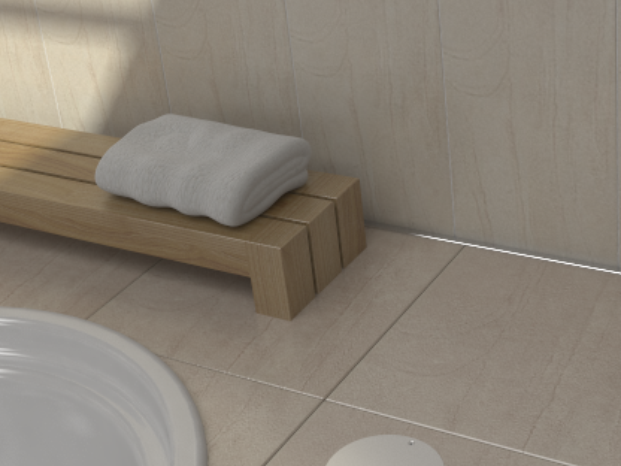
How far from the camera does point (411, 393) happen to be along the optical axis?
1979 mm

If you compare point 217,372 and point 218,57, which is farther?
point 218,57

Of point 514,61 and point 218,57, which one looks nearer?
point 514,61

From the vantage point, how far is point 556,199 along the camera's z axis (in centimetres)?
222

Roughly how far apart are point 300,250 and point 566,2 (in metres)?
0.58

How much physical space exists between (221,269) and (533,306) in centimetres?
52

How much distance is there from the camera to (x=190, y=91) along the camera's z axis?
8.34ft

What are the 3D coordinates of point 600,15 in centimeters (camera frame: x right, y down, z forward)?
(45, -33, 202)

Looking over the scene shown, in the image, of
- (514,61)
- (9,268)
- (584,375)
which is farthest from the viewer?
(9,268)

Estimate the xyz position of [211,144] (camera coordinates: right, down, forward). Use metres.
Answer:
(-0.17, -0.15, 2.30)

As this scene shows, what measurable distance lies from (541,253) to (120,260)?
2.51ft

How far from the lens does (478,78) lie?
2.19m

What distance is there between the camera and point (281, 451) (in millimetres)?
1893

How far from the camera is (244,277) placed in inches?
91.9

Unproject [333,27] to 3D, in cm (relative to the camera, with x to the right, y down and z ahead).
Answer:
(4, -36, 229)

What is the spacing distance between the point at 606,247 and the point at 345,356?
19.3 inches

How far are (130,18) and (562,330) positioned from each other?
104cm

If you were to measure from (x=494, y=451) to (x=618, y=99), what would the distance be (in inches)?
23.9

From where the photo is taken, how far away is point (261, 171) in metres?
2.18

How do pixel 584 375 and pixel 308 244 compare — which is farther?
pixel 308 244

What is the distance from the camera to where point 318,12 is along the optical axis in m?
2.29

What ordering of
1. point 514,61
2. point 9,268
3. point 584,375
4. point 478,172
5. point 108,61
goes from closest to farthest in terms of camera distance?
1. point 584,375
2. point 514,61
3. point 478,172
4. point 9,268
5. point 108,61

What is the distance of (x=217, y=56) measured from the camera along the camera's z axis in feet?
8.08
